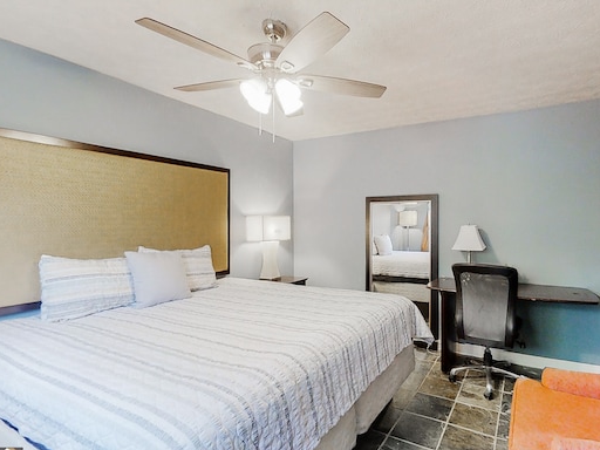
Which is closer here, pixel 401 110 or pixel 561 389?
pixel 561 389

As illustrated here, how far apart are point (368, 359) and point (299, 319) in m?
0.44

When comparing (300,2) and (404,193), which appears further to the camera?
(404,193)

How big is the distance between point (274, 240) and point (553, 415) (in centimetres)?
303

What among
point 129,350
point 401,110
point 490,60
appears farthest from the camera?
point 401,110

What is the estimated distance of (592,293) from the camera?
8.77 feet

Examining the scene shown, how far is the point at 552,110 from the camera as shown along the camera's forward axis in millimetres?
2948

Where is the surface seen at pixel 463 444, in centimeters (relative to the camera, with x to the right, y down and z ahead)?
(101, 135, 199)

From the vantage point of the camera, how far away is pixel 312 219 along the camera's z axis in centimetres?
446

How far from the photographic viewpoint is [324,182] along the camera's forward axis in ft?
14.3

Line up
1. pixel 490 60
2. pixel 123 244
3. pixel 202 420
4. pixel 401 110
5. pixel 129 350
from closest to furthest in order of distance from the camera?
pixel 202 420 → pixel 129 350 → pixel 490 60 → pixel 123 244 → pixel 401 110

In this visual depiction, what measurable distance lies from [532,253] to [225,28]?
321cm

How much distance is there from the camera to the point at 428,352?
3.49m

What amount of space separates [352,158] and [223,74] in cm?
204

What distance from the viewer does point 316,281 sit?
4.44 meters

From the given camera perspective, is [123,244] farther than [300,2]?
Yes

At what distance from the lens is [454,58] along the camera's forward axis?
2.17 m

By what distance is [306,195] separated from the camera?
4.49 metres

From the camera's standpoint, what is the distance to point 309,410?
4.40 ft

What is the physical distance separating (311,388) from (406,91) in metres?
2.44

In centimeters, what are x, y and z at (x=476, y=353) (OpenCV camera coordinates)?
(183, 132, 333)

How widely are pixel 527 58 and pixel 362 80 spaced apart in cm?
113

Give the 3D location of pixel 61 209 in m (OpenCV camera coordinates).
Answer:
(-1.60, -0.11, 2.38)
